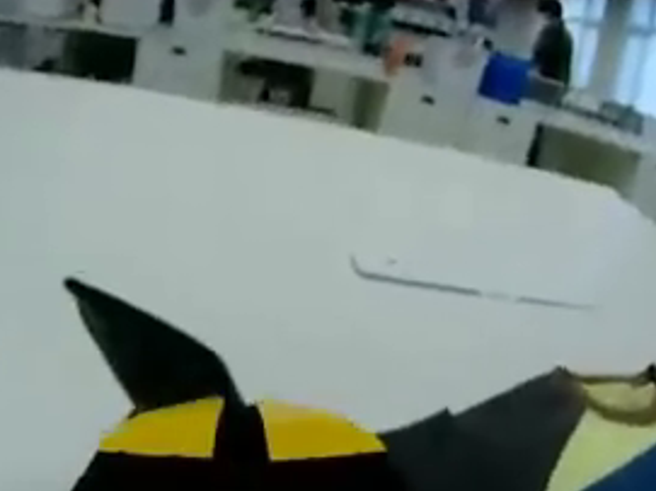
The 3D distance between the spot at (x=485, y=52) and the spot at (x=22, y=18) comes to 2358 mm.
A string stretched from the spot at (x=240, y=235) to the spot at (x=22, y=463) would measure 317 mm.
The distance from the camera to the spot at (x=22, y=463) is 204 mm.
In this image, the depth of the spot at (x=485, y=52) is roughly 2368 mm.
